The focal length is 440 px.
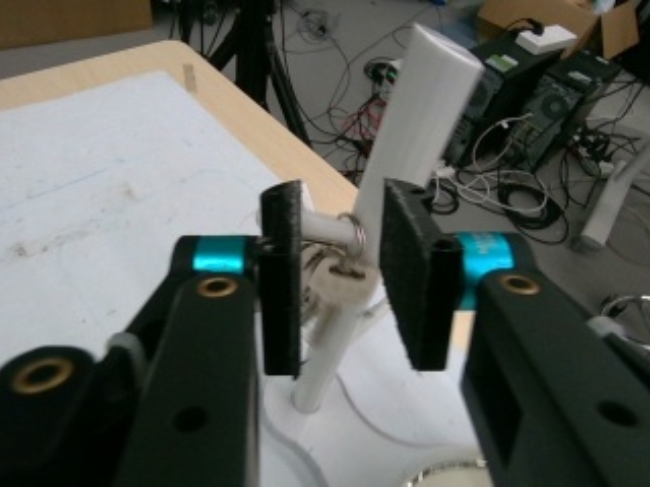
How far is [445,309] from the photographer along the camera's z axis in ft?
0.281

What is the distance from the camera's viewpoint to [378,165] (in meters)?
0.133

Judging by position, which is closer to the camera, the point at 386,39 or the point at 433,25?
the point at 386,39

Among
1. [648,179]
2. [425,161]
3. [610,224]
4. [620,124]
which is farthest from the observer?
[620,124]

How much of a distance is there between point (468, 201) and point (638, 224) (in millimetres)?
597

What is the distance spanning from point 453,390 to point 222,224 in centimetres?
23.3

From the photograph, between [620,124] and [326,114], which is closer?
[326,114]

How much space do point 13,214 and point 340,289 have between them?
13.12 inches

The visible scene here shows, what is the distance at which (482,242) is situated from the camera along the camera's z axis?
0.292 ft

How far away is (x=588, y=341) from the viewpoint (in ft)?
0.204

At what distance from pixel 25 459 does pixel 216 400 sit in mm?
20

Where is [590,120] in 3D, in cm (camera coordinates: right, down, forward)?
(107.9, -50.1, 183.4)

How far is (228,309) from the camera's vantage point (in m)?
0.068

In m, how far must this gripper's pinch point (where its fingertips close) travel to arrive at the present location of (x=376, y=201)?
0.036

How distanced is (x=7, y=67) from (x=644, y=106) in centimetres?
261.1

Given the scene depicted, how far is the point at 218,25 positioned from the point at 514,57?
122.2cm

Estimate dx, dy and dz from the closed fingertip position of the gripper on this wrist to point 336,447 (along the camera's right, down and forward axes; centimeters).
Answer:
(0.3, 12.1, 16.3)

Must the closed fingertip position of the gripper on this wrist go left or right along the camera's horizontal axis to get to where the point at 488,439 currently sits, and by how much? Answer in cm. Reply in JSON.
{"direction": "right", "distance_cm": 2.3}

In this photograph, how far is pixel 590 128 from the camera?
5.512 ft

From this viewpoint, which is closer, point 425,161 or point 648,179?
point 425,161

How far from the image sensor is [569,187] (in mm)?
1557

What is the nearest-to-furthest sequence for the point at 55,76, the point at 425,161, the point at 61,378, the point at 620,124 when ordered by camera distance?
the point at 61,378 < the point at 425,161 < the point at 55,76 < the point at 620,124

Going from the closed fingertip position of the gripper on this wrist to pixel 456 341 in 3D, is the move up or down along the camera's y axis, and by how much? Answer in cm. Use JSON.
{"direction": "down", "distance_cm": 7.2}

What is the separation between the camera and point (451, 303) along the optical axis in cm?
8.5

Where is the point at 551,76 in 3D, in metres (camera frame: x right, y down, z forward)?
(0.690, -0.512, 1.368)

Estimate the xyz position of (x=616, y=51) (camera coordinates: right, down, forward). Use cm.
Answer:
(129.6, -85.5, 200.5)

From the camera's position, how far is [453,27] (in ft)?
7.429
